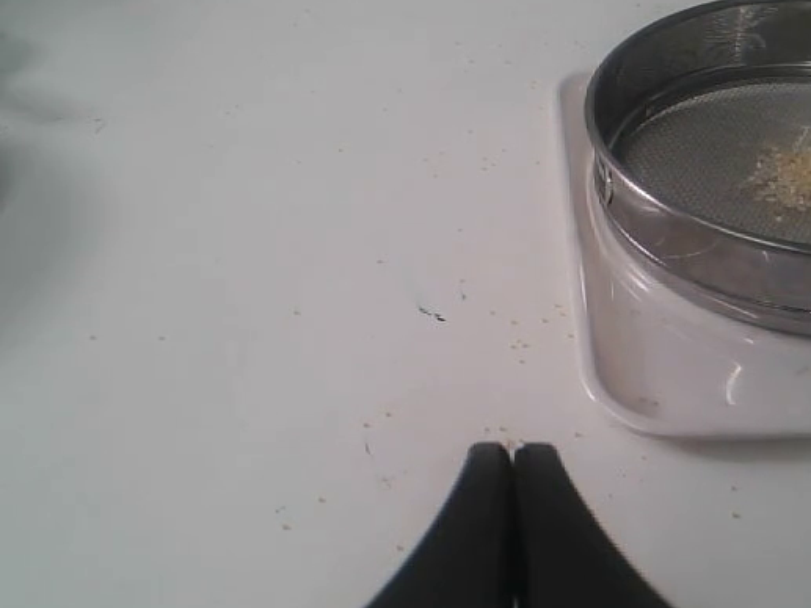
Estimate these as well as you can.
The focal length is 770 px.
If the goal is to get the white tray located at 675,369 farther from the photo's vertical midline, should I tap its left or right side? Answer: left
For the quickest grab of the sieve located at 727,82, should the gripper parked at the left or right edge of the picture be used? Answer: right
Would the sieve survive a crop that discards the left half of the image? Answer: yes
